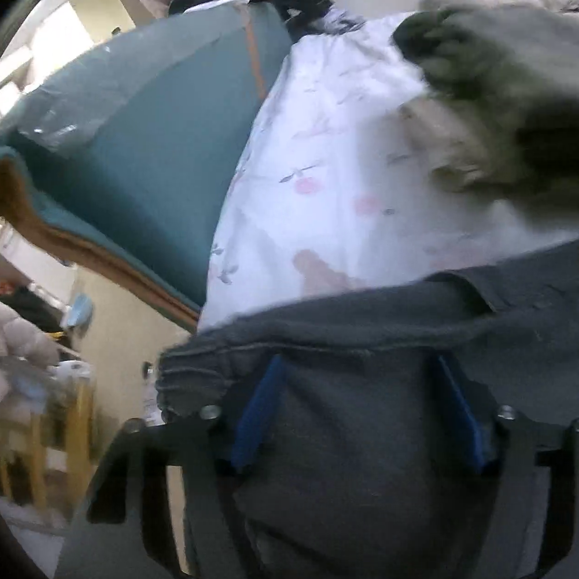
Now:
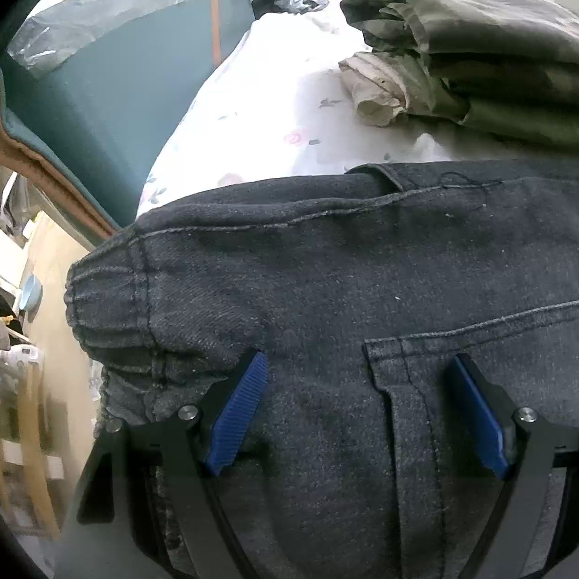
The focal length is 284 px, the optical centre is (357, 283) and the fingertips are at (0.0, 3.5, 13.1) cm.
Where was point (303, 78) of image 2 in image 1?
[361, 124]
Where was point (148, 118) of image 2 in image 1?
[198, 175]
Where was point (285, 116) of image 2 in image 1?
[351, 177]
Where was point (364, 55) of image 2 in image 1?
[428, 101]
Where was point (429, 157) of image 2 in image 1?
[506, 230]
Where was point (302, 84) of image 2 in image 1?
[362, 133]
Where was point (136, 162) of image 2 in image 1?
[194, 229]
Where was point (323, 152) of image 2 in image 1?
[399, 224]
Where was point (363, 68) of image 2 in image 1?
[430, 118]
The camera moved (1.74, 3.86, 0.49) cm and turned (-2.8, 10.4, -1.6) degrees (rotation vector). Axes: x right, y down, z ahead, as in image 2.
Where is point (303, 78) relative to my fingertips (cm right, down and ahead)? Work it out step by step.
Match in image 1: (361, 124)
Lens distortion: too large to triangulate
Depth ≈ 20.6 cm
Right of the camera ≈ -4.9 cm
Down from the camera ≈ -18.6 cm
From the fingertips = (right, down, depth) - fingertips = (-4.9, -18.6, 20.6) - (0.0, 3.5, 13.1) = (-4.9, -22.1, 7.5) cm
Between the fingers? no
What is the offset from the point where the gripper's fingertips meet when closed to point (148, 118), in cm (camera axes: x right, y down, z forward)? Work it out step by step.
Match in image 1: (198, 175)
Lens distortion: too large to triangulate
Depth ≈ 17.0 cm
Right of the camera ≈ -18.7 cm
Down from the camera ≈ -14.8 cm
From the fingertips = (right, down, depth) - fingertips = (-18.7, -14.8, 17.0) - (0.0, 3.5, 13.1) = (-18.7, -18.3, 3.9) cm
Between the fingers? no
